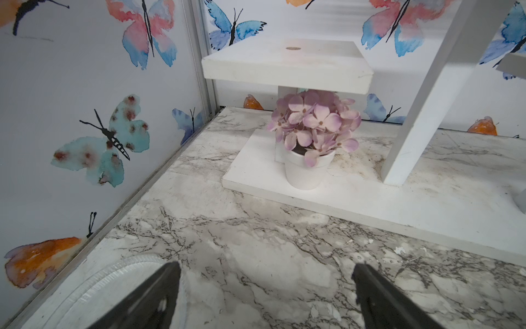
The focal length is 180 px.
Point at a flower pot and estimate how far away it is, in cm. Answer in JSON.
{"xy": [304, 177], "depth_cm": 23.2}
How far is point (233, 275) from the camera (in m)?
0.19
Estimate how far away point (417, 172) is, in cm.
28.0
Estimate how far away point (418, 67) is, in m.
0.38
